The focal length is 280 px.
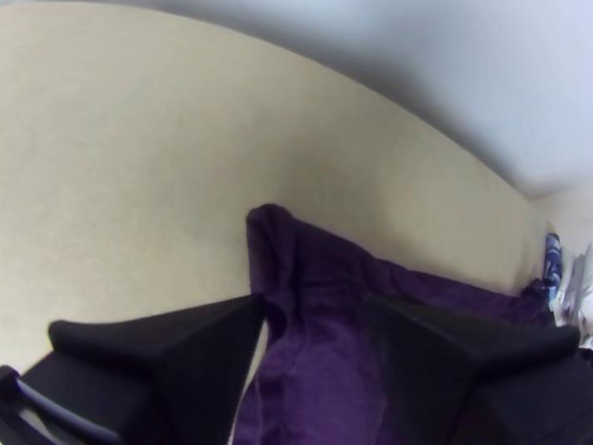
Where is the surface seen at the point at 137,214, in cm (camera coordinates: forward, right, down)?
(11.4, -7.2, -0.4)

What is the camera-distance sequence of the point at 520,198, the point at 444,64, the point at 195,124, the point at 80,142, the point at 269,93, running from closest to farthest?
1. the point at 80,142
2. the point at 195,124
3. the point at 269,93
4. the point at 444,64
5. the point at 520,198

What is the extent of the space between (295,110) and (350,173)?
0.054 meters

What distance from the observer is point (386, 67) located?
369 mm

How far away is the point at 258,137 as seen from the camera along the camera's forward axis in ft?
0.500

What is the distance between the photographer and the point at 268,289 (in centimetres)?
13.6

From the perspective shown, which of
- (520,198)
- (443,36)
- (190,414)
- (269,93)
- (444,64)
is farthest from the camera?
(520,198)

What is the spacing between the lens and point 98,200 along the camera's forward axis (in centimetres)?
10.5

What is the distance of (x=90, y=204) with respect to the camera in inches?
4.06

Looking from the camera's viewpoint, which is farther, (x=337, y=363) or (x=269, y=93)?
(x=269, y=93)

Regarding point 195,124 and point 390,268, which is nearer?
point 195,124

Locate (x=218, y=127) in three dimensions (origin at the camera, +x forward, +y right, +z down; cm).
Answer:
(14.1, -4.2, -5.0)

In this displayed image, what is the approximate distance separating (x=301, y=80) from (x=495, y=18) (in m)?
0.304

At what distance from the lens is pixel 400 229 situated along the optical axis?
19.6cm

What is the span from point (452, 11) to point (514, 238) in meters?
0.332

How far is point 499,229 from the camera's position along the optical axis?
302mm

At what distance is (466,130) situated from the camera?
0.493 metres

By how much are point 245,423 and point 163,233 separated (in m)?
0.100

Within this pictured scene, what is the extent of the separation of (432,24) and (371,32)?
0.085 metres

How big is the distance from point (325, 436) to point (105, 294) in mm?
139

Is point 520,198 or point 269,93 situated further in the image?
point 520,198

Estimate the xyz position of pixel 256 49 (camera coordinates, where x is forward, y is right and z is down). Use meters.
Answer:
(0.164, -0.028, -0.115)

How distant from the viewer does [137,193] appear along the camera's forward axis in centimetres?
11.6
